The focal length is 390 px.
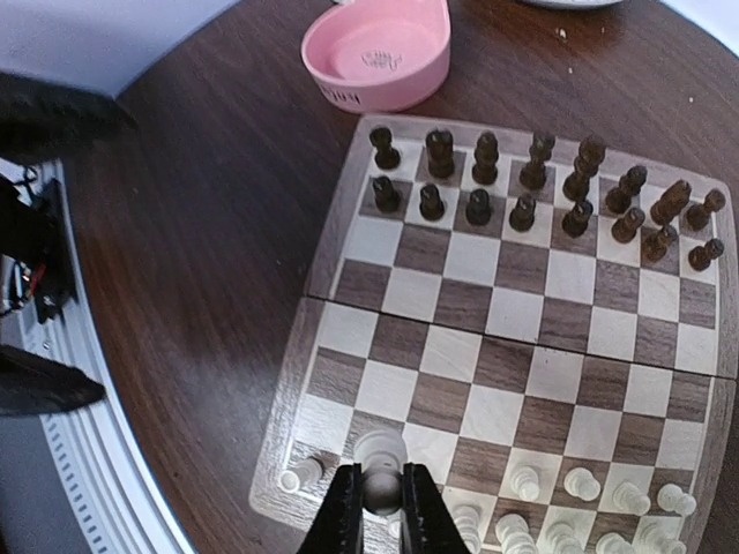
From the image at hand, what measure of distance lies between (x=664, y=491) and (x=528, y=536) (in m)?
0.094

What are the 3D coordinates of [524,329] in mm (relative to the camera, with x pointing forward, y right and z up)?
(209, 84, -31)

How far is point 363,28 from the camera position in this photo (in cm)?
33.1

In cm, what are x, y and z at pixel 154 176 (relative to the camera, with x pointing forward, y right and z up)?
(34.4, -22.2, 9.8)

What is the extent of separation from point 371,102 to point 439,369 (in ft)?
0.680

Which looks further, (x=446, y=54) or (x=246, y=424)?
(x=446, y=54)

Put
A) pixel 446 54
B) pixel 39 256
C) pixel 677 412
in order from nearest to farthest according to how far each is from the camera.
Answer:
pixel 677 412
pixel 446 54
pixel 39 256

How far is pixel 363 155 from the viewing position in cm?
26.6

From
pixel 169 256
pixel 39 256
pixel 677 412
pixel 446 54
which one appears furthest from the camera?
pixel 39 256

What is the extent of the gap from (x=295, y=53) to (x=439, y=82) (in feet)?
0.527

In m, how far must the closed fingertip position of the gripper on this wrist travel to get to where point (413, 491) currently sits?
0.018

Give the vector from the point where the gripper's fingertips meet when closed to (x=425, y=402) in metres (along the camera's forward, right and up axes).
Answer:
(0.117, 0.026, -0.017)

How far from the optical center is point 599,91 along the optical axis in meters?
0.273

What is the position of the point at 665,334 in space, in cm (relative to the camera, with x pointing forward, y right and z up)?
(18.8, 17.4, -3.6)

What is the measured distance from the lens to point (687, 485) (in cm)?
15.7

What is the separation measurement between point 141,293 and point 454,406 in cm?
27.3

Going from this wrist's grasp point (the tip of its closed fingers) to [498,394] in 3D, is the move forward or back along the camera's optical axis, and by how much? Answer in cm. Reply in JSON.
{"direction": "forward", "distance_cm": 11.0}

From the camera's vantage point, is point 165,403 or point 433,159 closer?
point 433,159

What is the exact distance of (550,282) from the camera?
214 mm

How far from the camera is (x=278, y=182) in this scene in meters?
0.304

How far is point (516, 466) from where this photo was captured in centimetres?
18.8

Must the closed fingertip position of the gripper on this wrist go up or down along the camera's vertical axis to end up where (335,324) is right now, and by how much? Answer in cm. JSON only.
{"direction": "up", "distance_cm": 2.4}

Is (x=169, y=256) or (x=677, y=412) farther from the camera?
(x=169, y=256)

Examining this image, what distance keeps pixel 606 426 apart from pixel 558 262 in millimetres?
101

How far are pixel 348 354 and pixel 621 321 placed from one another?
0.537 feet

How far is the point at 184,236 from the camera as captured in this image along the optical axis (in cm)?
31.0

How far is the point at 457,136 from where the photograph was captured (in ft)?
0.841
